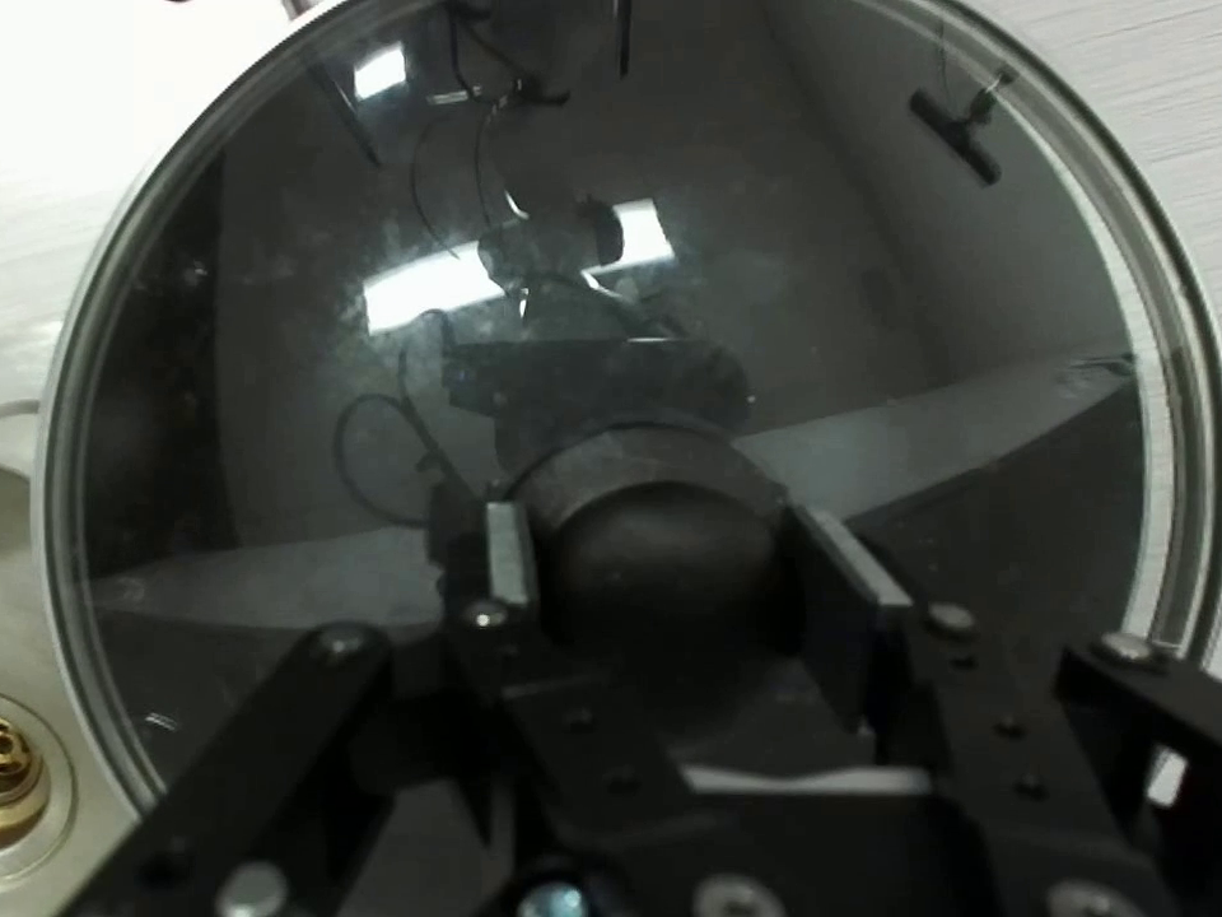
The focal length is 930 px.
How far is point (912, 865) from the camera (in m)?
0.09
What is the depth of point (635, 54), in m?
0.19
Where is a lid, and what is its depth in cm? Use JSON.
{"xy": [527, 227], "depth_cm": 20.0}
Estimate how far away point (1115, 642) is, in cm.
11.9
